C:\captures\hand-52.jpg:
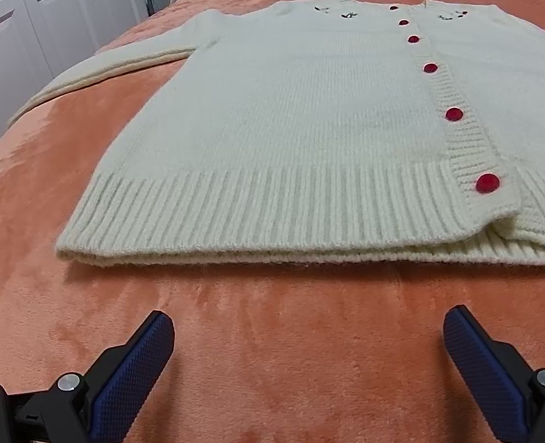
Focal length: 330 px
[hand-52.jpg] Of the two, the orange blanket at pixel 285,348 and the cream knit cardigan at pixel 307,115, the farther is the cream knit cardigan.
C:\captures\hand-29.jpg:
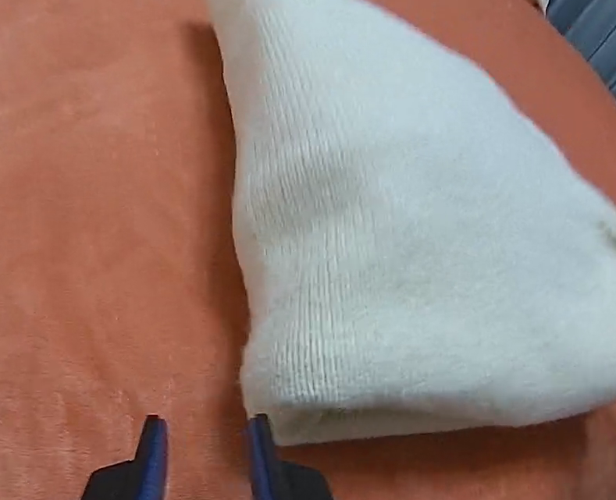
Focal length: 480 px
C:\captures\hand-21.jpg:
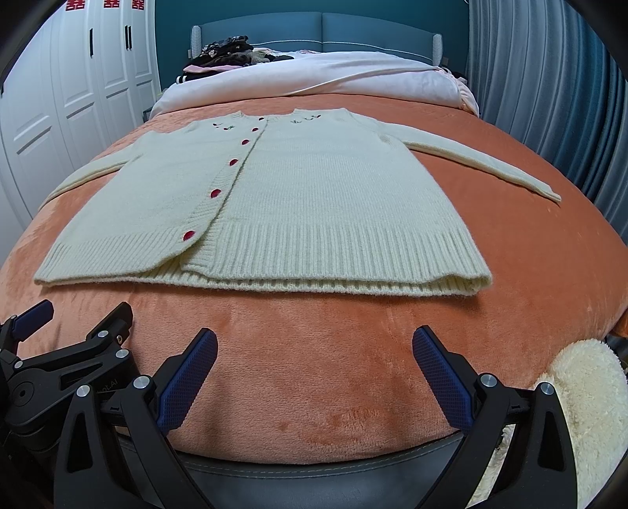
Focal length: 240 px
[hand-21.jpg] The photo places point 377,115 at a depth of 58.2 centimetres.
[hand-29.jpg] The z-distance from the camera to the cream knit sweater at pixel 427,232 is 16.6 centimetres.
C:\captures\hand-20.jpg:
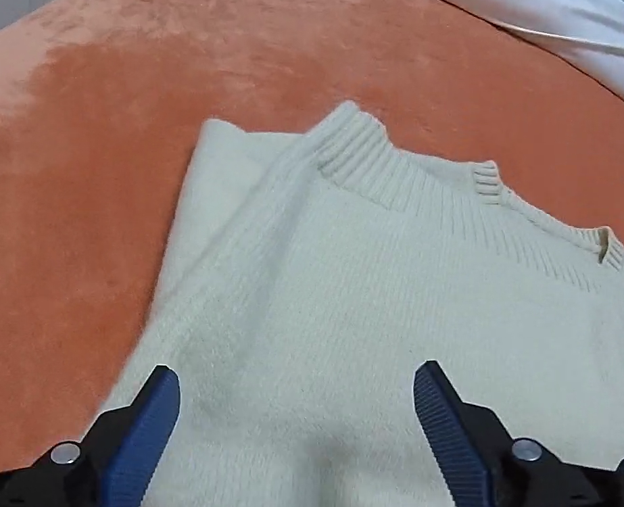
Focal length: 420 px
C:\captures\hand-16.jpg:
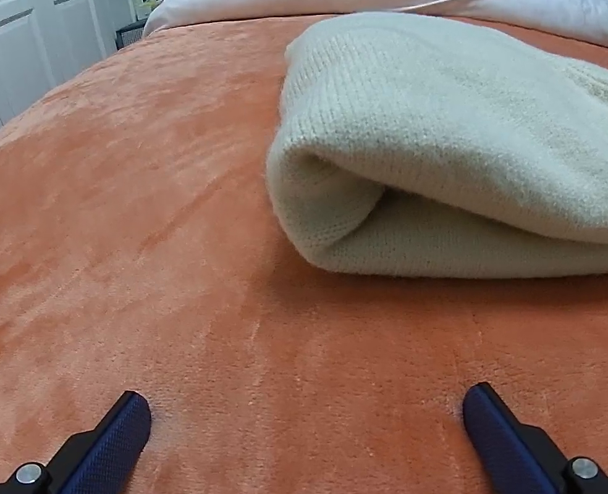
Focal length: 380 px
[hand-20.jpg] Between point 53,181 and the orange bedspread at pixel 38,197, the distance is 1.4 centimetres.
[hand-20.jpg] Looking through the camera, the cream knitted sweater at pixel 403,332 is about 18.7 centimetres away.
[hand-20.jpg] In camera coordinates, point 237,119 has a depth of 28.5 centimetres.
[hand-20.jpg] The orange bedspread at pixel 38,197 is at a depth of 19.5 centimetres.
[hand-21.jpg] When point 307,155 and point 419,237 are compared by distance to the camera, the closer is point 419,237.
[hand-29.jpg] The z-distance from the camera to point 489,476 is 21.1 centimetres.
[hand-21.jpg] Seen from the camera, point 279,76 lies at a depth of 77.8 centimetres.
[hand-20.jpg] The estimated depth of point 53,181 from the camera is 20.4 centimetres.
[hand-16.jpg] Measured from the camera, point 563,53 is 59.4 centimetres away.
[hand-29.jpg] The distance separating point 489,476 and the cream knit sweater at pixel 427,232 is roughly 13.5 centimetres.
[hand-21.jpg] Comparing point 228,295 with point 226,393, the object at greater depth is point 228,295.
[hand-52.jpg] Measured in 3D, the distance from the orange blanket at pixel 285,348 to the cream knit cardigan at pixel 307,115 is 15.4 centimetres.
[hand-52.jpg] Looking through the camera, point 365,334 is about 12.0 centimetres away.
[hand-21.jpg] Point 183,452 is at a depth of 9.2 centimetres.
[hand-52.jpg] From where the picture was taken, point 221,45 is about 35.4 centimetres away.
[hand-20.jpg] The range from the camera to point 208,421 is 13.7 centimetres.
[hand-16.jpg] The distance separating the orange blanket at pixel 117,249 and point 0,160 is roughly 26.6 centimetres.
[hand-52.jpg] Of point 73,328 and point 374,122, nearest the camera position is point 73,328.
